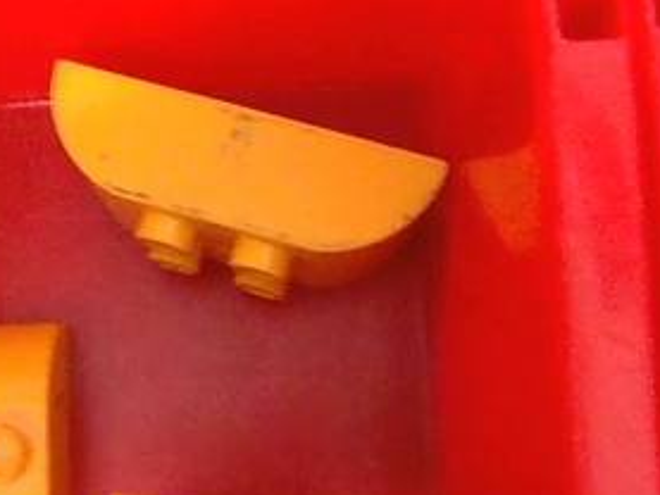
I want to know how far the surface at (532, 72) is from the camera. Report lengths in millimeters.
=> Approx. 105 mm
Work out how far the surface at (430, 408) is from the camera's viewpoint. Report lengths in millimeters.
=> Approx. 169 mm
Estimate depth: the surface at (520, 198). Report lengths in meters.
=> Approx. 0.113 m
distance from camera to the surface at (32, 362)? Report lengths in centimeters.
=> Approx. 14.9 cm
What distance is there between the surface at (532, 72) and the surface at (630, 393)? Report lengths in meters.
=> Approx. 0.036 m
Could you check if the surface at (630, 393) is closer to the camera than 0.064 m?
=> No
